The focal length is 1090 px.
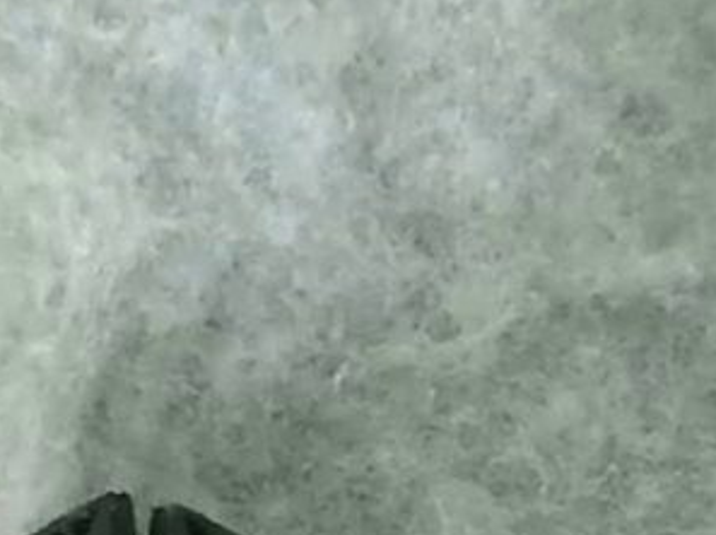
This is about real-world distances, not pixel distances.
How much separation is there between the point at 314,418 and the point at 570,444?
0.03 metres

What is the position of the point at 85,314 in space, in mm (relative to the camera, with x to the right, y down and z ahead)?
(-32, 5, 127)

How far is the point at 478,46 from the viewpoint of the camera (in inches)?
5.31

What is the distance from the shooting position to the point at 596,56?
13.7 cm

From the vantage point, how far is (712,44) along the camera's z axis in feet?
0.46

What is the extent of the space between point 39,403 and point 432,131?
57 millimetres

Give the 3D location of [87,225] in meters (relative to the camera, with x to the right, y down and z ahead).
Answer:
(-0.032, -0.005, 0.127)

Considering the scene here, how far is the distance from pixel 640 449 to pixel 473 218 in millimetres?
35

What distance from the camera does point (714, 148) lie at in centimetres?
14.0

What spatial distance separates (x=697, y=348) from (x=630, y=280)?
1.2 centimetres

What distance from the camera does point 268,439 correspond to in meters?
0.13

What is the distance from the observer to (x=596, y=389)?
0.14 meters

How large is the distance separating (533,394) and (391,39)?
1.80 inches

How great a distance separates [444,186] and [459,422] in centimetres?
2.8

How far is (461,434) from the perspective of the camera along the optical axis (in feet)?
0.44

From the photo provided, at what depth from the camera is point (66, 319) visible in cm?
12.7

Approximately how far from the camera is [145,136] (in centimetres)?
12.8

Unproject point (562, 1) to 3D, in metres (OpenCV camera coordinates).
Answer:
(0.023, -0.031, 0.136)
